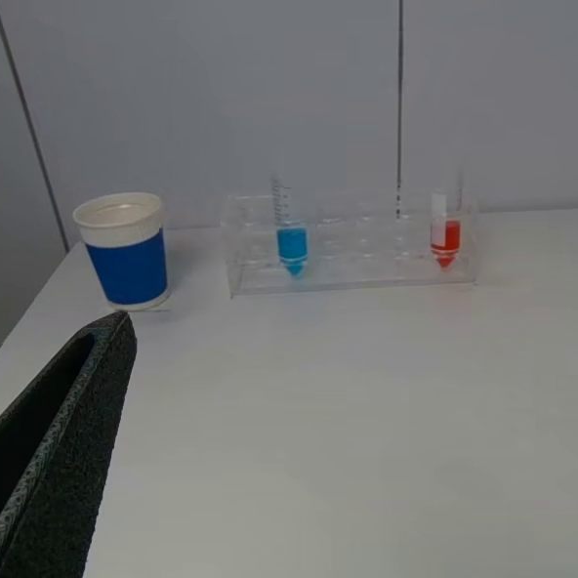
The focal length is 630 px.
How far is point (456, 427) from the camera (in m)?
0.45
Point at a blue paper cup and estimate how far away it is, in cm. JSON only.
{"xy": [118, 218], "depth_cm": 59.9}
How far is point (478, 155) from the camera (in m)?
0.74
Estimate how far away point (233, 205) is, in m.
0.70
